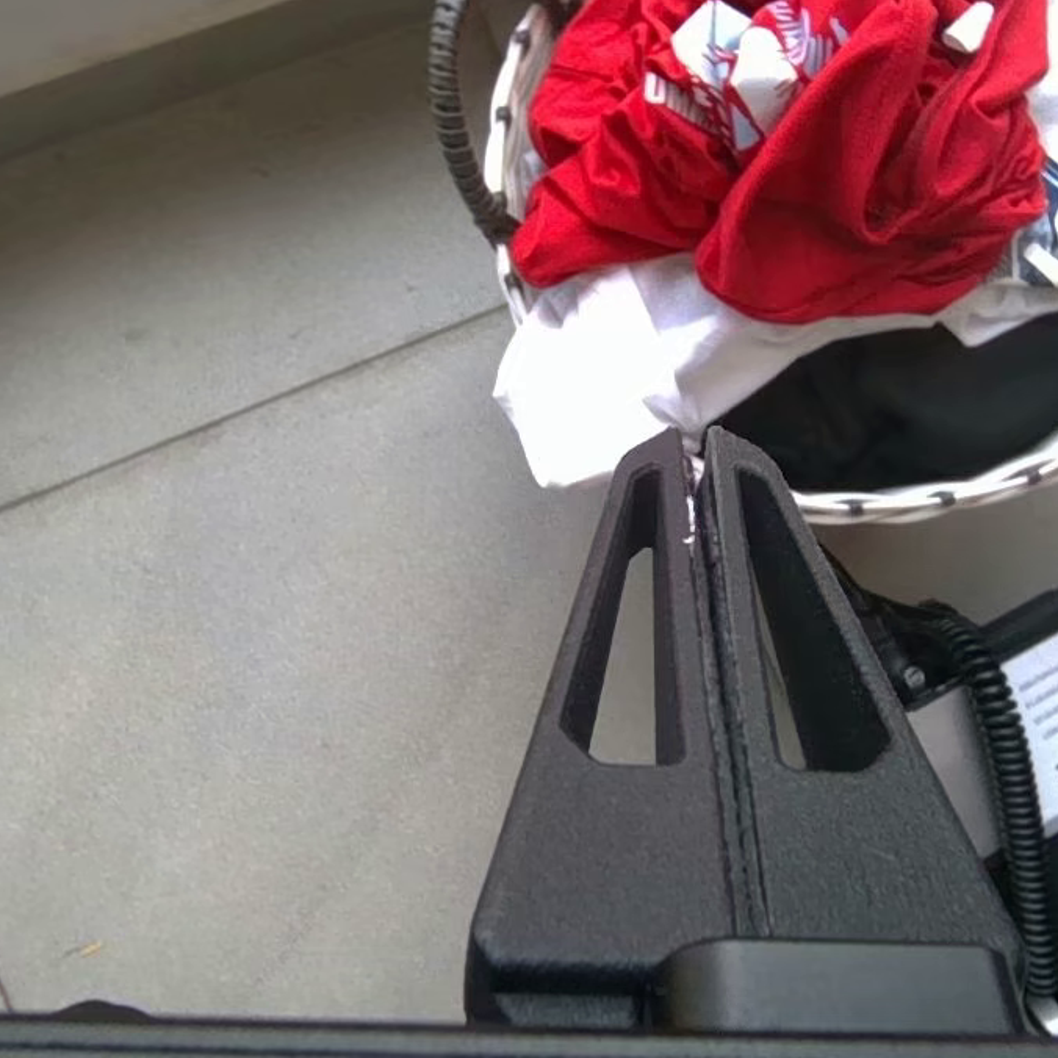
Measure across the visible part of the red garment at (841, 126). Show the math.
Actual span ≈ 21.9 cm
Opposite edges: (532, 126), (1032, 126)
Span in pixels = 1032 - 532 = 500 px
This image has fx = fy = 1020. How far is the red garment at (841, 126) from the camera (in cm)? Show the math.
Distance = focal length · actual span / span in pixels = 1020 · 21.9 / 500 = 44.7 cm
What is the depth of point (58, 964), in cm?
72.4
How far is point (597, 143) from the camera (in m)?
0.437
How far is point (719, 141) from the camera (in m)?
0.420
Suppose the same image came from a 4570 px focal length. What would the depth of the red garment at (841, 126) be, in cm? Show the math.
Distance = focal length · actual span / span in pixels = 4570 · 21.9 / 500 = 200.2 cm
